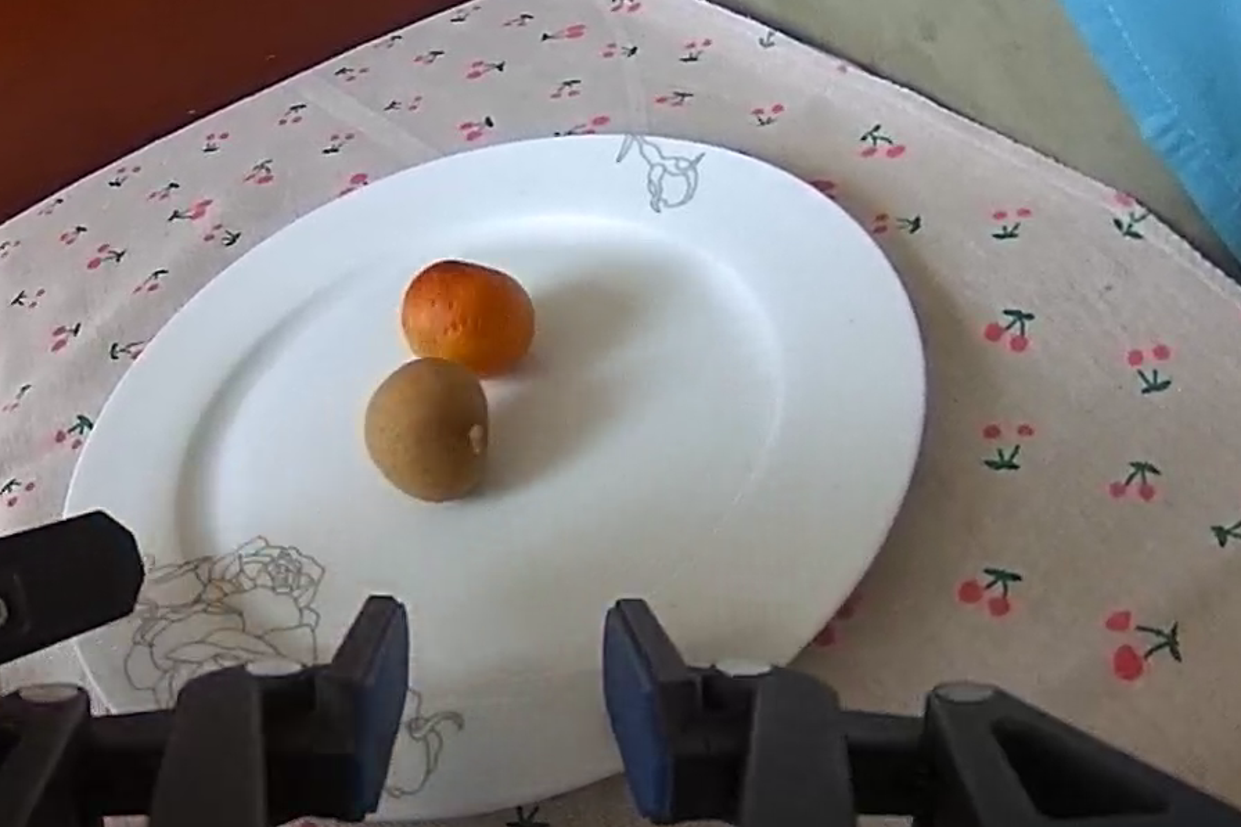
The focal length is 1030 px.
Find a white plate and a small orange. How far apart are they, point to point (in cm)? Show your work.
White plate: pixel (713, 414), depth: about 21.7 cm
Small orange: pixel (467, 315), depth: about 22.6 cm
Difference in the image plane: about 5.7 cm
Depth difference = 22.6 - 21.7 = 0.9 cm
Distance = sqrt(difference in the image plane^2 + depth difference^2) = sqrt(5.7^2 + 0.9^2) = 5.8 cm
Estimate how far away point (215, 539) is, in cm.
23.2
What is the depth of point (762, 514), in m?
0.19
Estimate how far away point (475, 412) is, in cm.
21.7
